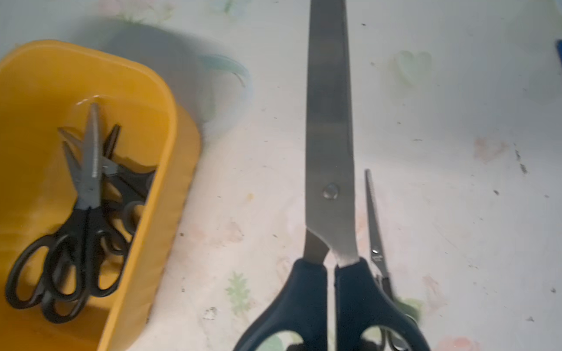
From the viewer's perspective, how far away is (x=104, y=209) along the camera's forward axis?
0.29 m

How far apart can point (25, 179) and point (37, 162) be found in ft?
0.06

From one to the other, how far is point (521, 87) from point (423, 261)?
184 mm

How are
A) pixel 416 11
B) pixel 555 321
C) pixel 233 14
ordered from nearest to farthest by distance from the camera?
pixel 555 321
pixel 416 11
pixel 233 14

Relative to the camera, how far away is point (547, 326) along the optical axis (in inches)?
8.60

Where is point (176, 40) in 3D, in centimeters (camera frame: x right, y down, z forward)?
(-10.7, -13.2, 33.1)

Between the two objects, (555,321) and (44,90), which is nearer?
(555,321)

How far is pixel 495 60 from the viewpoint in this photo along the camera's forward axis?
0.865 feet

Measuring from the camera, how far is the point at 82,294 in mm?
287

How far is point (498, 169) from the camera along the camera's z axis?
247 mm

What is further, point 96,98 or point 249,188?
point 96,98

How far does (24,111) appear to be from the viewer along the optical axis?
0.968 ft

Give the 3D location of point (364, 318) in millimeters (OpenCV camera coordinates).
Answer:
(24, 38, 80)

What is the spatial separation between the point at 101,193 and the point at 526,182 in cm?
39.7

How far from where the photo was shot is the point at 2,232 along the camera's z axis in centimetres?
30.6

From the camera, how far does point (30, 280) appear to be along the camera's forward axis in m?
0.31

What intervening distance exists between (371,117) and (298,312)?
0.757 feet

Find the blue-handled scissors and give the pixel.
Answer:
(330, 121)
